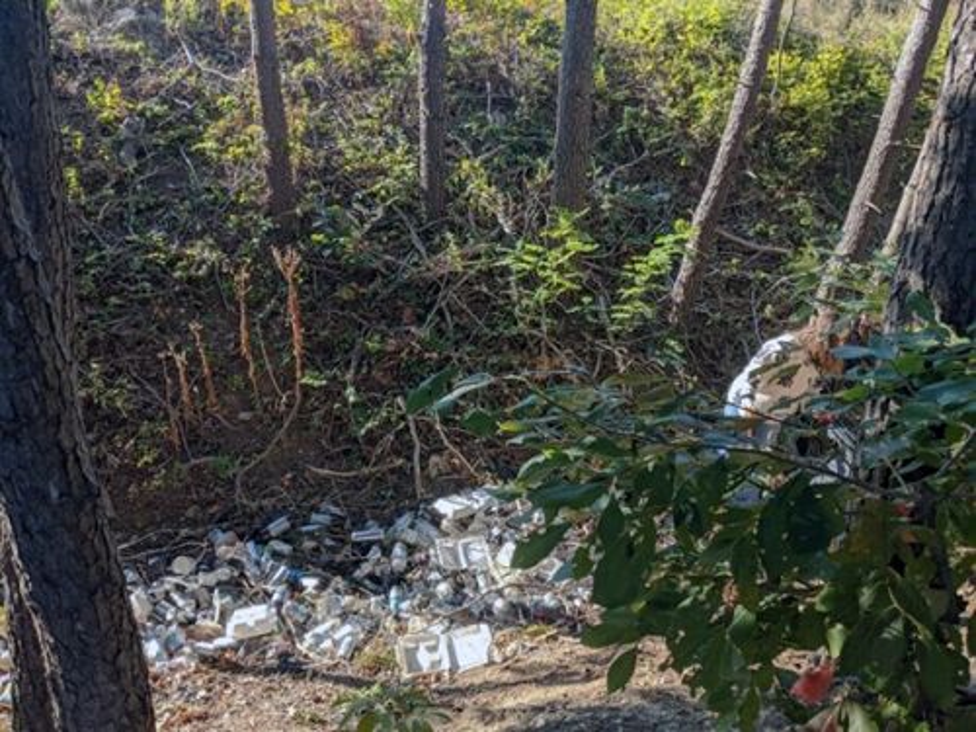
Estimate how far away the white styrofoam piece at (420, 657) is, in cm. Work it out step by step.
Edge pixels: (395, 654), (449, 654)
Actual size ≈ 25.4 cm
Apparent size = 449 - 395 = 54 px
Focal length ≈ 980 px
Distance from the camera = focal length × actual size / apparent size = 980 × 25.4 / 54 = 461.0 cm
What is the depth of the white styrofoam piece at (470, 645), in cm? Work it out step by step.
Edge pixels: (467, 625), (475, 668)
Actual size ≈ 20.8 cm
Apparent size = √((475 - 467)² + (668 - 625)²) = 44 px
Distance from the camera = focal length × actual size / apparent size = 980 × 20.8 / 44 = 463.3 cm
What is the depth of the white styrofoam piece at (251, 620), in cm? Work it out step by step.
Edge pixels: (225, 629), (278, 617)
Actual size ≈ 27.5 cm
Apparent size = √((278 - 225)² + (629 - 617)²) = 54 px
Distance from the camera = focal length × actual size / apparent size = 980 × 27.5 / 54 = 499.1 cm
